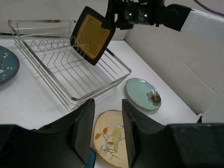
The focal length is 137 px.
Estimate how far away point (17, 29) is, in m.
0.58
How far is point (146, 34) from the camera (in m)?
0.94
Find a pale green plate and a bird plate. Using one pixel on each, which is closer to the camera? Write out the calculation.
Pale green plate: pixel (141, 92), depth ≈ 68.4 cm
Bird plate: pixel (110, 136), depth ≈ 45.1 cm
Compare the depths: 45.1 < 68.4
Answer: bird plate
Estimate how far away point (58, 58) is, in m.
0.60
